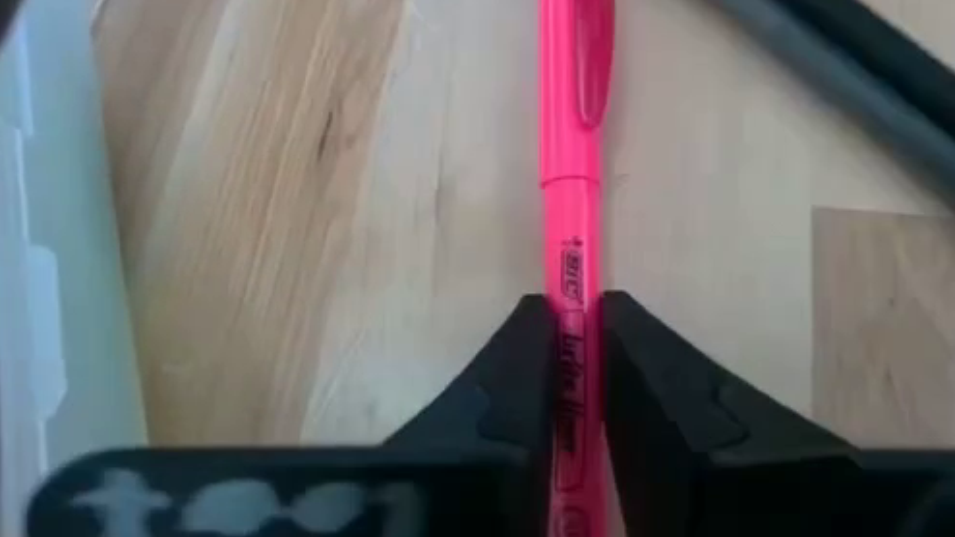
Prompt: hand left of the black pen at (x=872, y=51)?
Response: yes

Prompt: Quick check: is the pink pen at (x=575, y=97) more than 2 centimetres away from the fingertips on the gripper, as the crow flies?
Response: yes

